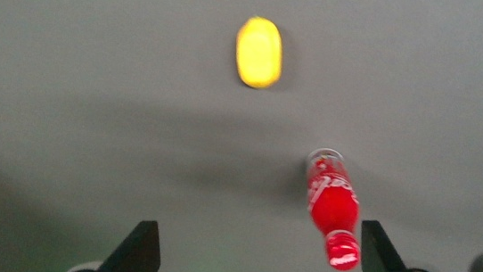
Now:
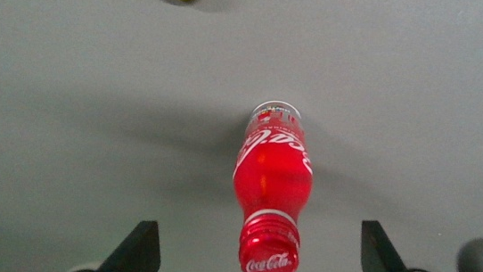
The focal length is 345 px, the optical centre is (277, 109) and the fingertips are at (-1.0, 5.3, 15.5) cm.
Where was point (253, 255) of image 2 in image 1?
[334, 255]
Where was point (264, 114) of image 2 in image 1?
[320, 161]
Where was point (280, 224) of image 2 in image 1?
[347, 238]
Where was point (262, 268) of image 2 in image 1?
[339, 261]
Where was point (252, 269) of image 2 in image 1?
[334, 263]
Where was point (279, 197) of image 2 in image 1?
[342, 221]
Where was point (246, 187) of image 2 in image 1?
[321, 216]
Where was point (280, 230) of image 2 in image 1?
[347, 241]
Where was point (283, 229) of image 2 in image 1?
[349, 240]
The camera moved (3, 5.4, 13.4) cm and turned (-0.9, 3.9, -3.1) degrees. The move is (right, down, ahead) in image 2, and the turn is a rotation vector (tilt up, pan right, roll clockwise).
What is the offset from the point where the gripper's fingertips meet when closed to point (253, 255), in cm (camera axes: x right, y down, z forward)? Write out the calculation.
Same point in image 1: (334, 255)
Lens distortion: small
Corrected for the turn = (334, 255) rotated by (0.9, -3.9, 3.1) degrees = (302, 250)
Disparity in x = 302 - 253 = 49 px
Pixels from centre = 302 - 277 = 25 px
Depth = (focal length · move right - pixels from centre · move ahead) / disparity = (345 · 3 - 25 · 13.4) / 49 = (1035 - 335) / 49 = 700 / 49 = 14.3 cm
Right of the camera = (x - centre x) · depth / focal length = (253 - 277) · 14.3 / 345 = -1.0 cm
Down from the camera = (y - centre y) · depth / focal length = (255 - 109) · 14.3 / 345 = 6.1 cm
From the fingertips = (right, down, depth) - fingertips = (-1.0, 6.1, 14.3) - (-1.0, 5.3, 15.5) = (0.0, 0.8, -1.2) cm
Would the fingertips close on that exact spot? yes
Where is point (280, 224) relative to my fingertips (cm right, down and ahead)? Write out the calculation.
Same point in image 1: (347, 238)
Lens distortion: small
Corrected for the turn = (347, 238) rotated by (0.9, -3.9, 3.1) degrees = (316, 233)
Disparity in x = 316 - 280 = 36 px
Pixels from centre = 316 - 277 = 39 px
Depth = (focal length · move right - pixels from centre · move ahead) / disparity = (345 · 3 - 39 · 13.4) / 36 = (1035 - 522.6) / 36 = 512.4 / 36 = 14.2 cm
Right of the camera = (x - centre x) · depth / focal length = (280 - 277) · 14.2 / 345 = 0.1 cm
Down from the camera = (y - centre y) · depth / focal length = (224 - 109) · 14.2 / 345 = 4.7 cm
From the fingertips = (right, down, depth) - fingertips = (0.1, 4.7, 14.2) - (-1.0, 5.3, 15.5) = (1.1, -0.6, -1.3) cm
Would the fingertips close on that exact spot? yes
